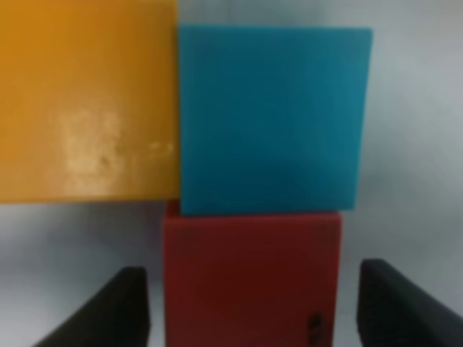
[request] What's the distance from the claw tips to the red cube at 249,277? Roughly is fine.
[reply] 2 cm
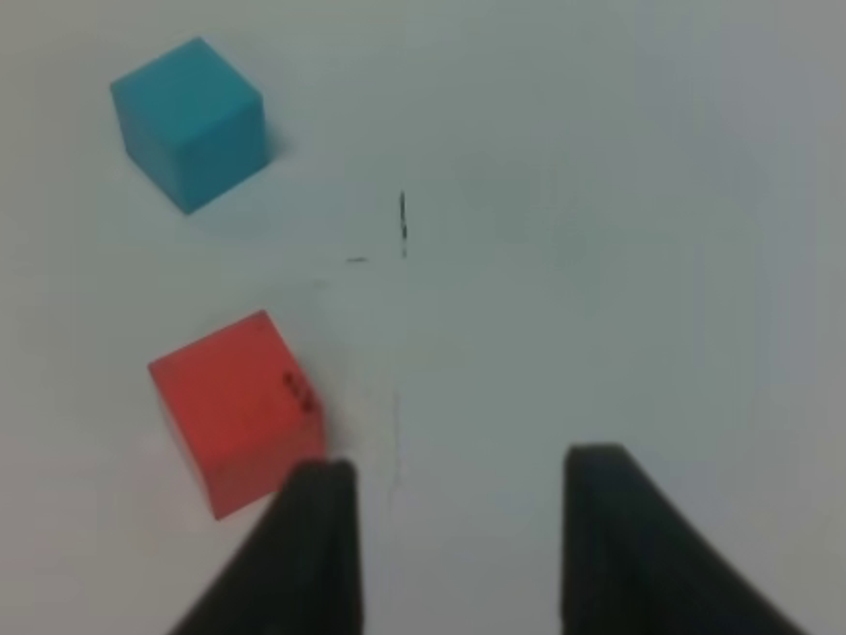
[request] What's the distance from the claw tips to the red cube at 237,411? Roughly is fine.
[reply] 24 cm
